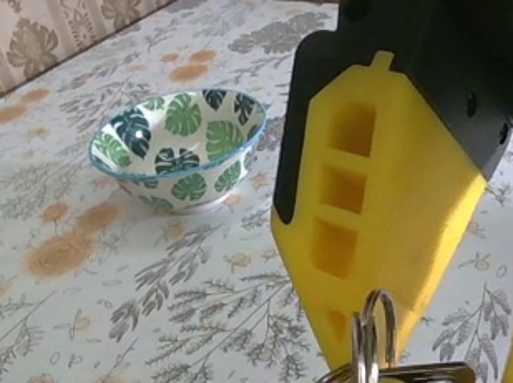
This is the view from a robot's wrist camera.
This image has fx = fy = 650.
**Quick check: the leaf-patterned bowl located at (176, 151) wider than 22 cm? Yes or no?**
No.

**Estimate the distance from the camera to the leaf-patterned bowl located at (176, 151).**
I'd estimate 49.9 cm.

